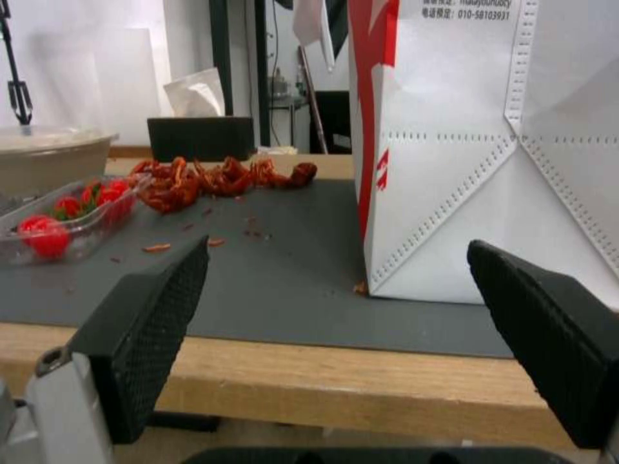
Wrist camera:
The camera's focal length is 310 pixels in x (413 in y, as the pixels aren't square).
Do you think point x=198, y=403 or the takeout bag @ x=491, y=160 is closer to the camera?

Point x=198, y=403

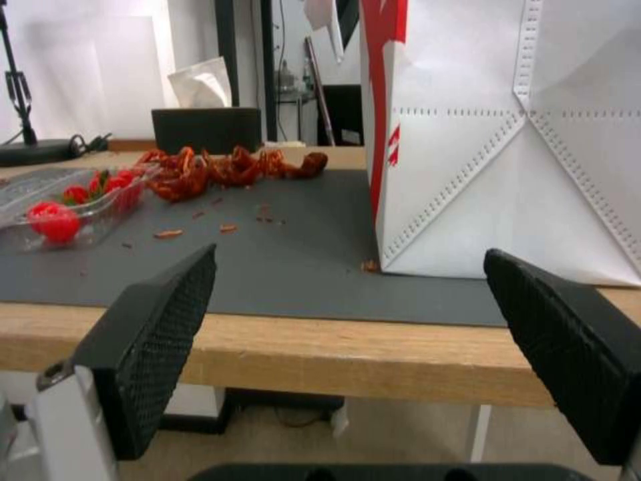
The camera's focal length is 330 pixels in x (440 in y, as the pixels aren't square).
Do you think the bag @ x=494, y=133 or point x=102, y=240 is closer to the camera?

The bag @ x=494, y=133

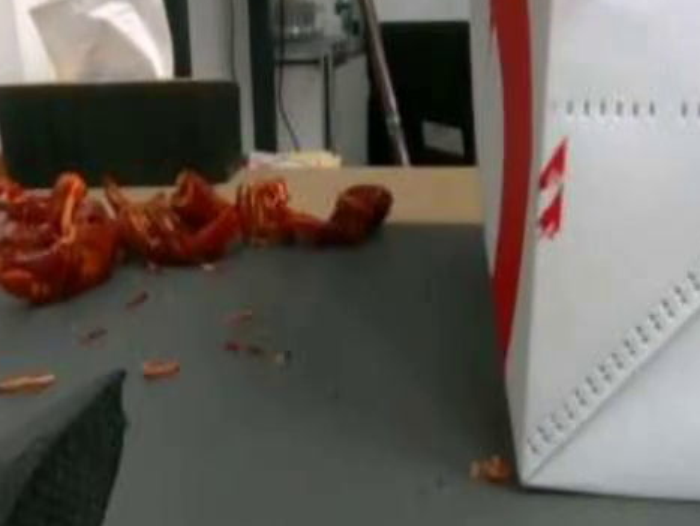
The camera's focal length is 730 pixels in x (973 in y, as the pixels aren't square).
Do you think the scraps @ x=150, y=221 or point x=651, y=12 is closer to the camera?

Point x=651, y=12

